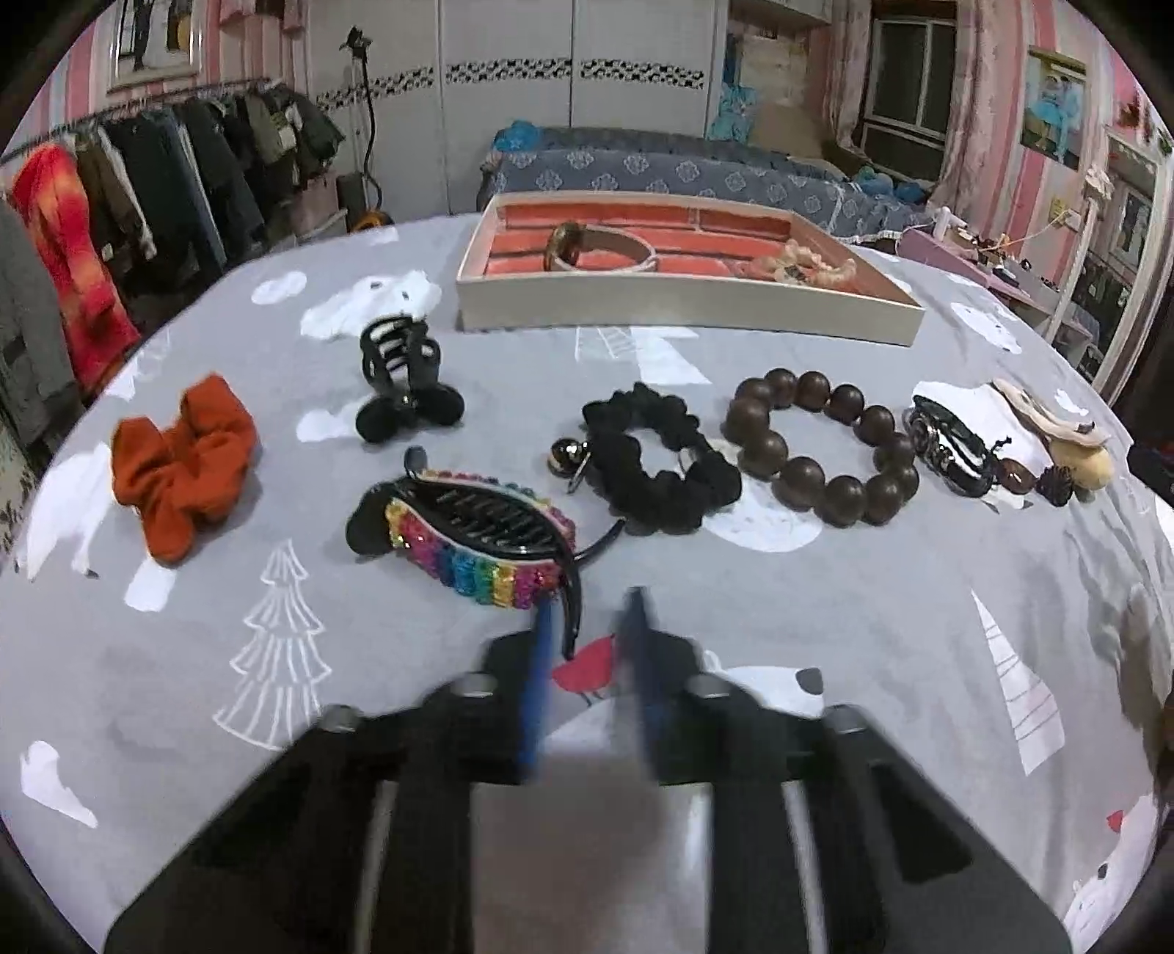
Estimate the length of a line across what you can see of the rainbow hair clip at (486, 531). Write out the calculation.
Actual size ≈ 3.8 cm
Endpoints: (457, 593), (510, 484)
Size in pixels = √((510 - 457)² + (593 - 484)²) = 121 px
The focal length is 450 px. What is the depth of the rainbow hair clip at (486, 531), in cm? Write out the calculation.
Depth = focal length · actual size / size in pixels = 450 · 3.8 / 121 = 14.1 cm
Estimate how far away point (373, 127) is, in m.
2.002
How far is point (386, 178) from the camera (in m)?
2.509
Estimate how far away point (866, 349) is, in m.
0.259
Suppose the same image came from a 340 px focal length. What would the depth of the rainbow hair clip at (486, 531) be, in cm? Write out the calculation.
Depth = focal length · actual size / size in pixels = 340 · 3.8 / 121 = 10.7 cm
